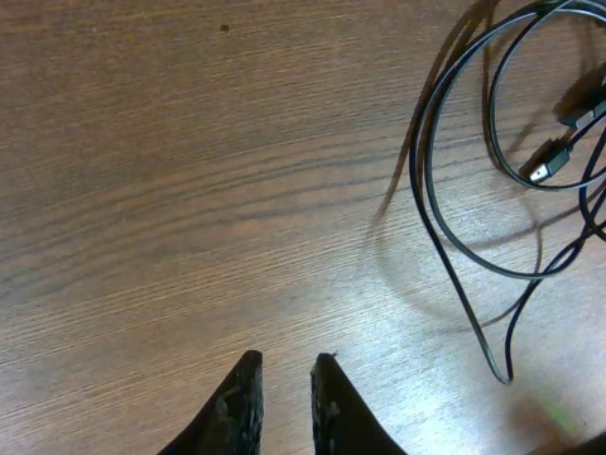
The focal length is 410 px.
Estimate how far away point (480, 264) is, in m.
0.275
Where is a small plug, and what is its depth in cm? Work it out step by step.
Position in the image: (547, 159)
Edges: (527, 180), (566, 142)
Size in the image = sqrt((566 - 527)^2 + (180 - 142)^2) = 54 px
Real size: about 3.5 cm
Depth = focal length * real size / size in the image = 410 * 3.5 / 54 = 26.6 cm
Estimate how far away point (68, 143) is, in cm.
17.4
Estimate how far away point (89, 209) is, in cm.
18.4
